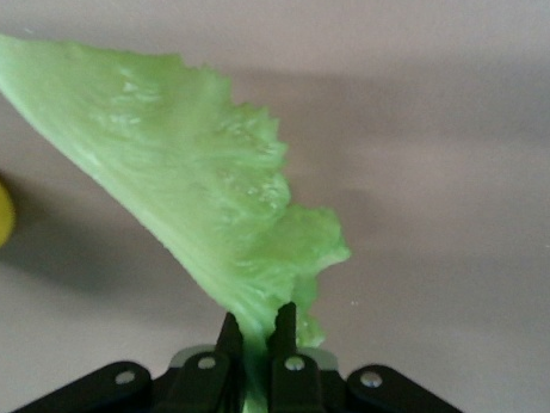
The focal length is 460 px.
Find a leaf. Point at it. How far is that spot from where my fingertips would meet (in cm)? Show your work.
Where the fingertips would meet: at (264, 330), depth ≈ 16.4 cm
Leaf: at (185, 172), depth ≈ 11.7 cm
Ahead = object depth - fingertip depth = 11.7 - 16.4 = -4.7 cm
Right of the fingertips ≈ -1.7 cm
Down from the fingertips ≈ -5.7 cm
Straight-line distance = √(ahead² + right² + down²) = √((-4.7)² + (-1.7)² + (-5.7)²) = 7.6 cm
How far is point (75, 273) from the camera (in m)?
0.207
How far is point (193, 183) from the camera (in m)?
0.118
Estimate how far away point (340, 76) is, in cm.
16.9
